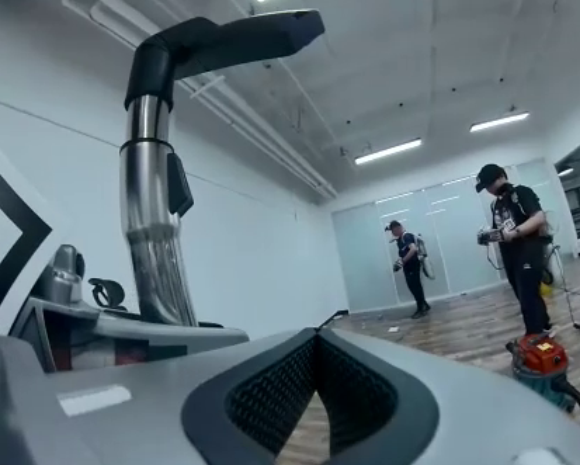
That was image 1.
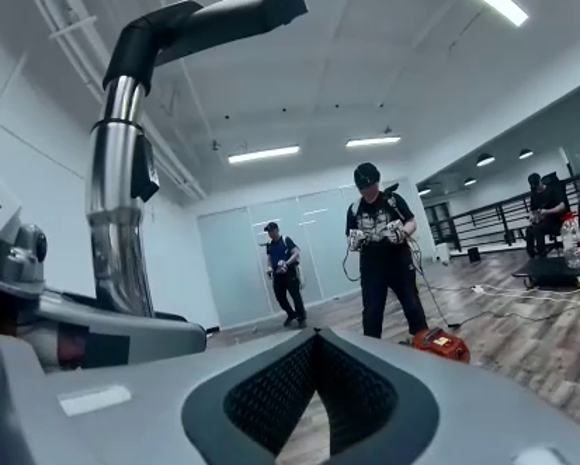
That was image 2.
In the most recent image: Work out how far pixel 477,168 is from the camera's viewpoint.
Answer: About 4.01 m from the camera.
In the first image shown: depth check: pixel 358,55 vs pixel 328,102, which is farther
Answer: The farther one is pixel 328,102.
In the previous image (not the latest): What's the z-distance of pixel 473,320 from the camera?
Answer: Approximately 1.98 m.
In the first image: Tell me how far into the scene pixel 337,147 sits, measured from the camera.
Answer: Roughly 4.40 m.
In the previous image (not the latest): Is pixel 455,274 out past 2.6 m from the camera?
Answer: yes
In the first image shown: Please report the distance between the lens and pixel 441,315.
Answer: The depth is 2.61 m.
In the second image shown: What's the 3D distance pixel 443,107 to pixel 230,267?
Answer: It comes to 5.65 m.
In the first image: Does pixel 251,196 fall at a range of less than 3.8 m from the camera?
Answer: yes
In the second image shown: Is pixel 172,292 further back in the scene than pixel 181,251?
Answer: no
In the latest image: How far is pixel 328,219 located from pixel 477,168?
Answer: 4.11 m or so.
